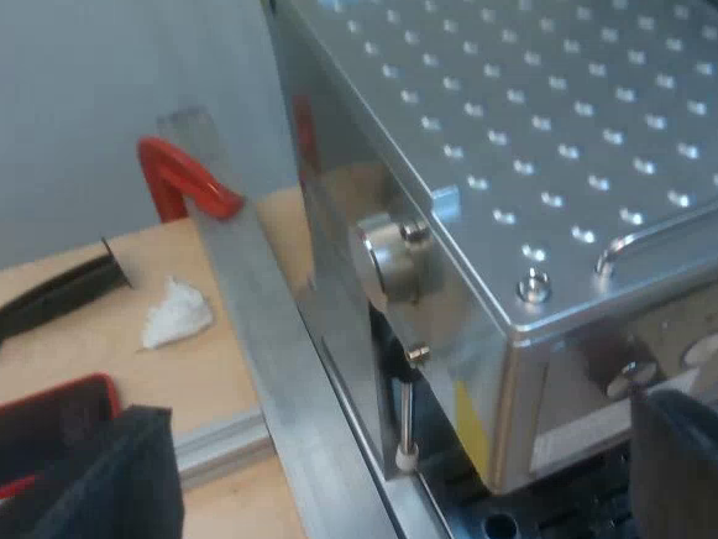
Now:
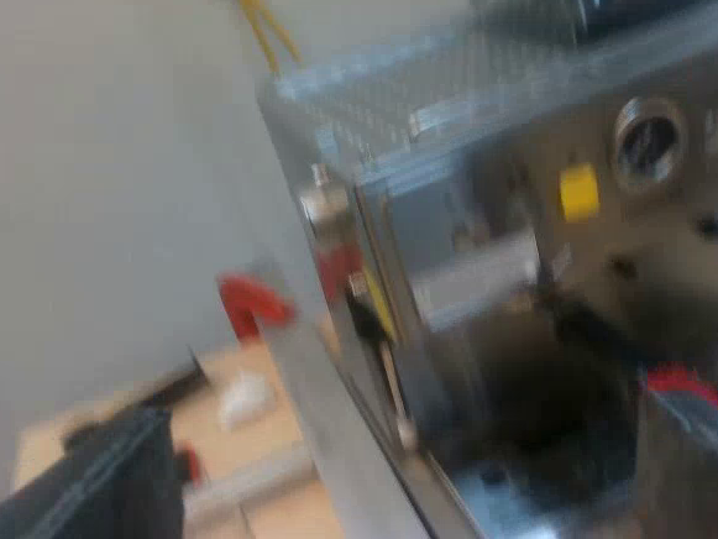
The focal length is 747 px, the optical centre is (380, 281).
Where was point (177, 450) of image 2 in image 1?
[91, 380]
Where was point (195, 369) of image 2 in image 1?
[110, 262]
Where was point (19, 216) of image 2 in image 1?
out of view
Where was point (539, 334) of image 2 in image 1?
hidden
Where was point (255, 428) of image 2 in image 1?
[187, 357]
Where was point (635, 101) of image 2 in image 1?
out of view
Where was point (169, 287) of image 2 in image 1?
[72, 138]
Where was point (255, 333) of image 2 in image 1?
[181, 215]
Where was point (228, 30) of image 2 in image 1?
out of view
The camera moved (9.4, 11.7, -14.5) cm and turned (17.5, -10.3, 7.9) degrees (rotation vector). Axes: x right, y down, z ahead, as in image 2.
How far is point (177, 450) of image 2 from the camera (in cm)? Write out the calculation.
Same point in image 1: (91, 380)
Lens distortion: small
With the camera's turn undone = (91, 380) rotated by (-17.5, 10.3, -7.9) degrees = (250, 651)
Disparity in y = 651 − 450 = 201 px
Pixels from centre = 651 − 281 = 370 px
Depth = (focal length × move down − pixels from centre × move ahead) ÷ disparity = (747 × 11.7 − 370 × (-14.5)) ÷ 201 = (8739.9 − (-5365)) ÷ 201 = 14104.9 ÷ 201 = 70.2 cm
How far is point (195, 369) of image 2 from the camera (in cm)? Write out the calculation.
Same point in image 1: (110, 262)
Lens distortion: small
With the camera's turn undone = (110, 262) rotated by (-17.5, 10.3, -7.9) degrees = (262, 520)
Disparity in y = 520 − 369 = 151 px
Pixels from centre = 520 − 281 = 239 px
Depth = (focal length × move down − pixels from centre × move ahead) ÷ disparity = (747 × 11.7 − 239 × (-14.5)) ÷ 151 = (8739.9 − (-3465.5)) ÷ 151 = 12205.4 ÷ 151 = 80.8 cm
